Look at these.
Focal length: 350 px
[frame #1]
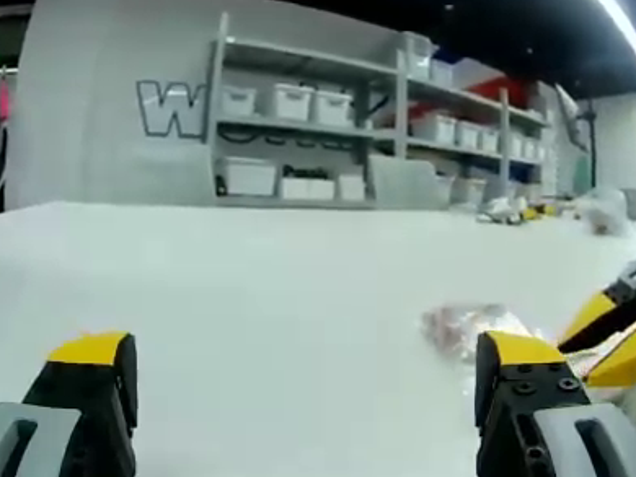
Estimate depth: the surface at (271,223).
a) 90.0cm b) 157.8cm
a
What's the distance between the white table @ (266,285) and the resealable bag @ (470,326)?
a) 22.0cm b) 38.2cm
a
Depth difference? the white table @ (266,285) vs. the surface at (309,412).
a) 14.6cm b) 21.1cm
b
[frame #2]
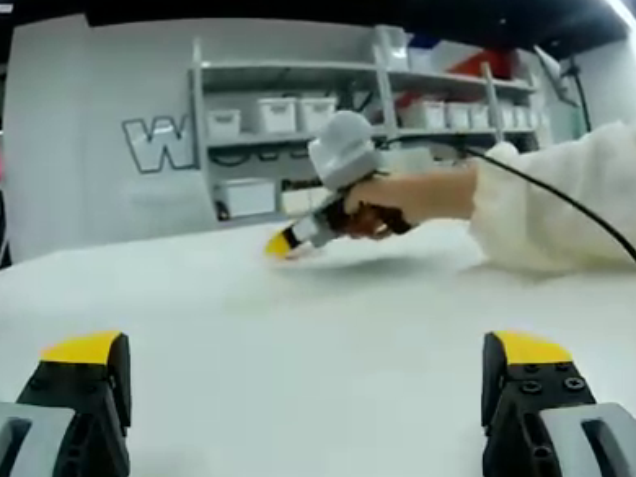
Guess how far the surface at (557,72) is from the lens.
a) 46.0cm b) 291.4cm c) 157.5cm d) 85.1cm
c
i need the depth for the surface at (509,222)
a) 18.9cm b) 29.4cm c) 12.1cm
b
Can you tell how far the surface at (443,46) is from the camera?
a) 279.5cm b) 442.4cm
b
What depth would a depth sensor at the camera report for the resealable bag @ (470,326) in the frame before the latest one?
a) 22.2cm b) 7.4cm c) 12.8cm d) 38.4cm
a
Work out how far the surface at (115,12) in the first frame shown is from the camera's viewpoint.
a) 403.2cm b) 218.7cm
b
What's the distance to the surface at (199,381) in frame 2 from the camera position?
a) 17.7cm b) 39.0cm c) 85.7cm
a
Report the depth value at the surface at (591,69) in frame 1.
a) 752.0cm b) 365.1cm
b
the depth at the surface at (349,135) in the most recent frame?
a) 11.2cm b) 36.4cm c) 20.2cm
b
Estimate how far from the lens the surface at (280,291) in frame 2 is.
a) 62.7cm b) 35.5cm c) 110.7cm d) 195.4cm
b
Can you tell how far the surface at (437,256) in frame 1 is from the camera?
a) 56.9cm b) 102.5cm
a
